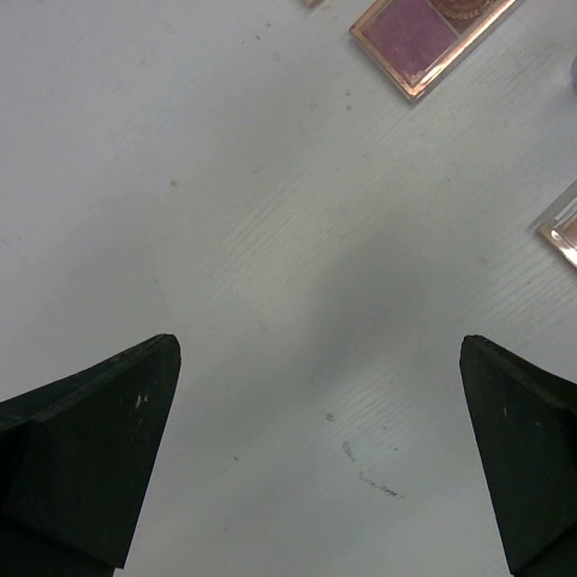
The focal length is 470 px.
Which direction, left or right, would you tug the pink palette to get it farther from the middle of the image?
right
With respect to the pink palette, does a rightward slide of the gripper in the camera image move it away from it or toward it?
toward it
